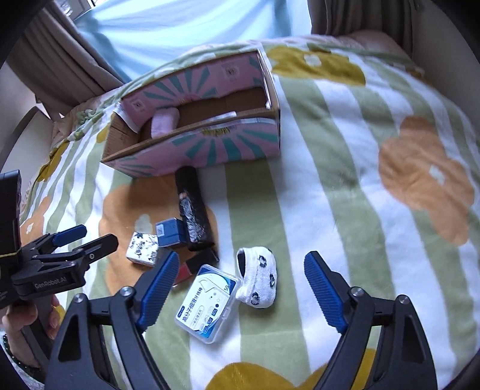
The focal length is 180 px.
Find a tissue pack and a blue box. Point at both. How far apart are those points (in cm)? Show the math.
Tissue pack: pixel (142, 250), depth ~ 24.4 cm
Blue box: pixel (167, 232), depth ~ 23.8 cm
Offset in the image plane ~ 5.7 cm
Depth offset = 24.4 - 23.8 = 0.6 cm
Straight-line distance = sqrt(offset in the image plane**2 + depth offset**2) = sqrt(5.7**2 + 0.6**2) = 5.7 cm
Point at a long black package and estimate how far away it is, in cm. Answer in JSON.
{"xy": [193, 213], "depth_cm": 25.4}
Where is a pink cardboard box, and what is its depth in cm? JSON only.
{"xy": [209, 147], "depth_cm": 26.5}
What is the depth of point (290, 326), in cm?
17.3
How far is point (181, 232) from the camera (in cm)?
24.1
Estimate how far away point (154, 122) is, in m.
0.332
